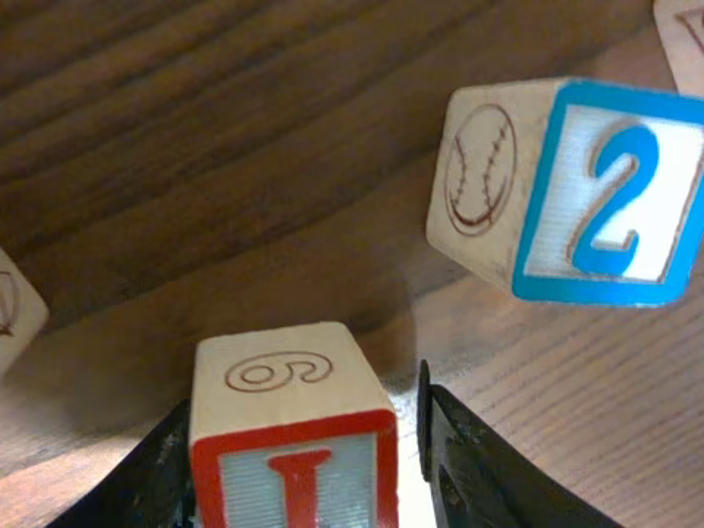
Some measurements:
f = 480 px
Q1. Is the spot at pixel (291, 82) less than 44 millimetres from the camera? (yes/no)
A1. no

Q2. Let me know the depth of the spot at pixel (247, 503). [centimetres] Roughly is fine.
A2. Estimated at 7 centimetres.

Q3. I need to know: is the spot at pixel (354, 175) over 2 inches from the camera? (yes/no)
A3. yes

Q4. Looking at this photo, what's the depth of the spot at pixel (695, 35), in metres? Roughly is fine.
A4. I'd say 0.09 metres.

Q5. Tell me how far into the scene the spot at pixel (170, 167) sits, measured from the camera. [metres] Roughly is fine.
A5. Somewhere near 0.08 metres.

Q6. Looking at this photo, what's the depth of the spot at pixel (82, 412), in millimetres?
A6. I'd say 88 millimetres.

